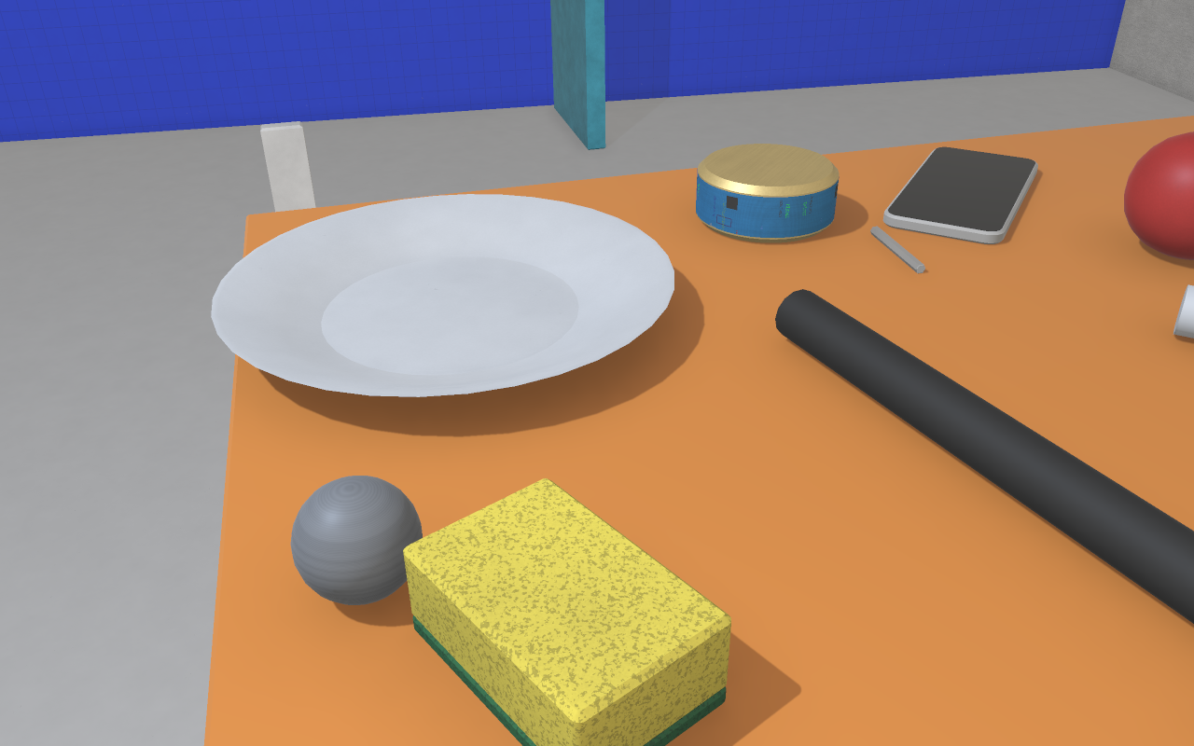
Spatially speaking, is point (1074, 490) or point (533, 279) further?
point (533, 279)

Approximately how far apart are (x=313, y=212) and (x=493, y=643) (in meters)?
0.435

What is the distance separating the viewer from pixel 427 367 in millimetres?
469

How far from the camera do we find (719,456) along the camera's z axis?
1.356ft

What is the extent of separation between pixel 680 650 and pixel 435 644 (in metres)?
0.086

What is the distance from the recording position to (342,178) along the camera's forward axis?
9.166 ft

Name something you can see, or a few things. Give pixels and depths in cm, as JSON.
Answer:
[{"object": "can", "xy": [766, 192], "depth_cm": 57.8}]

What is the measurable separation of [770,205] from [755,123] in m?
2.715

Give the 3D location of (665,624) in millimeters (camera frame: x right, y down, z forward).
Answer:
(19, 71, 284)

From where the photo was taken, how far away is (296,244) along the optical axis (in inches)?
21.84

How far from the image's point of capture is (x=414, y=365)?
0.472m

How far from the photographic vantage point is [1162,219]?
0.545 m

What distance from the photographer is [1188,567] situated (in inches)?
12.63

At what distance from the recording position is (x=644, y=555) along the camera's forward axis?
30.9 cm

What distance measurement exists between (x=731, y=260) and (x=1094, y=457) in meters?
0.230

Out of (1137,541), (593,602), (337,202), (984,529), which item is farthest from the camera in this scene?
(337,202)

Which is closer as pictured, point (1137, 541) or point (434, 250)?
point (1137, 541)

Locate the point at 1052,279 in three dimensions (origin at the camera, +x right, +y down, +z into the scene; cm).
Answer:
(24.8, -5.1, 55.1)
